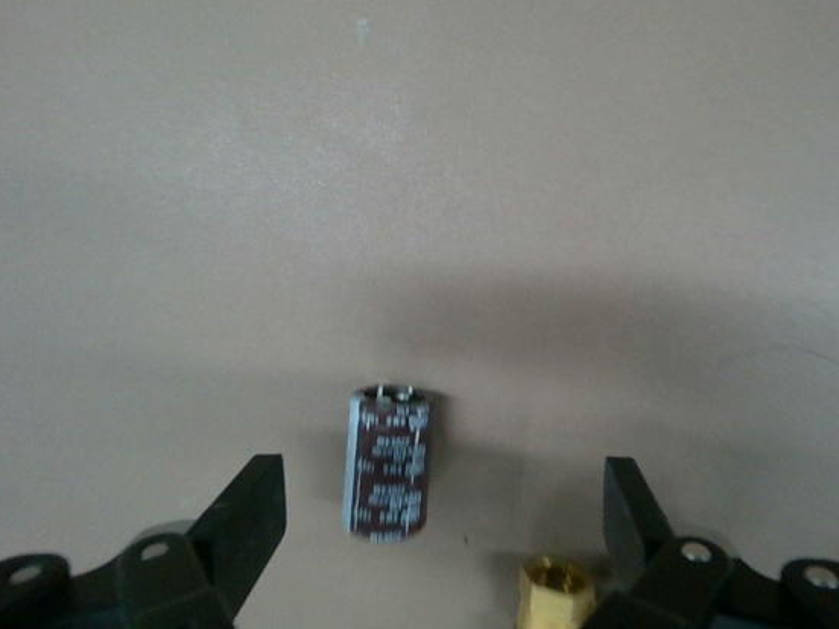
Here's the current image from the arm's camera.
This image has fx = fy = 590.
how far ahead along the gripper direction is the capacitor
Answer in a sentence. The capacitor lies ahead of the gripper tips, along the gripper axis, by 31 millimetres.
Find the left/right offset of the capacitor relative to the tips of the gripper. Answer in a sentence. Centering the tool tip on the capacitor calls for a sideways translation of 20 millimetres left.
